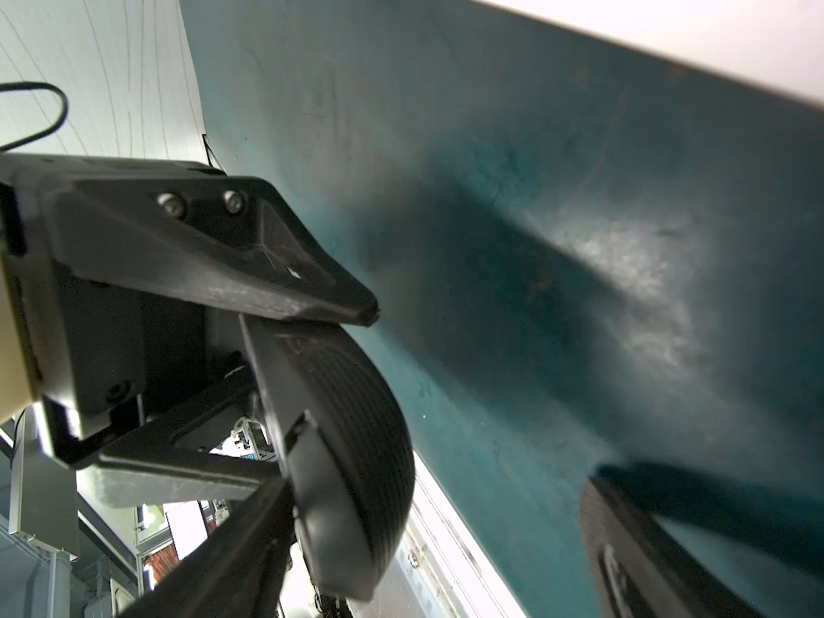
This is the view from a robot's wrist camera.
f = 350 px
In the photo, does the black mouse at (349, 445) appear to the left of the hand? Yep.
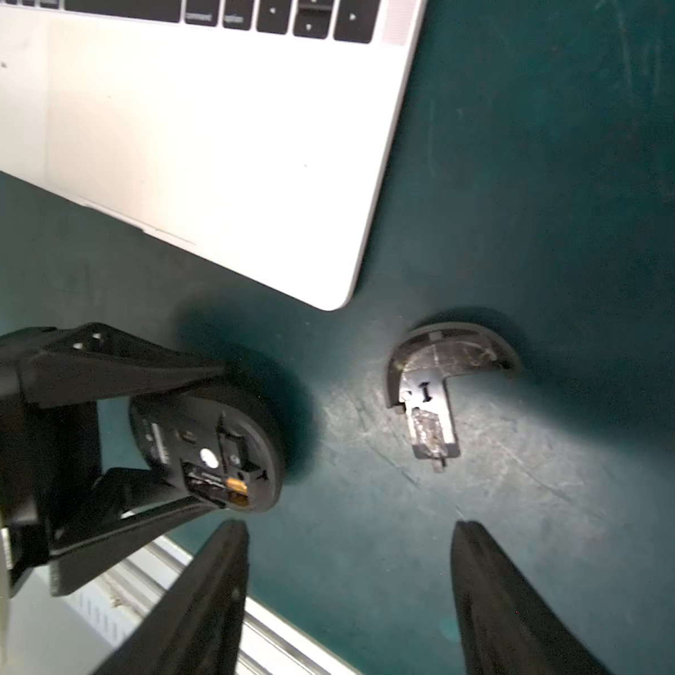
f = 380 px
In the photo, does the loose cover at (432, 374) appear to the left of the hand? Nope.
